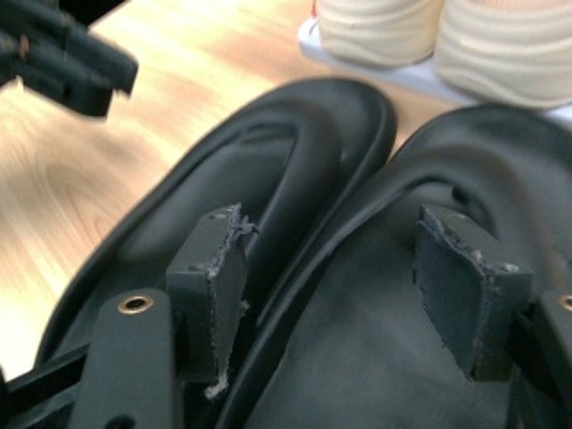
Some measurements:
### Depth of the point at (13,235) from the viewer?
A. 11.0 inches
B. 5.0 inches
A.

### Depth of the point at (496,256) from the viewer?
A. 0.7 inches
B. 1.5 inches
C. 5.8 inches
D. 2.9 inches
D.

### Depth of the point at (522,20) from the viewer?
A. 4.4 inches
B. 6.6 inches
B.

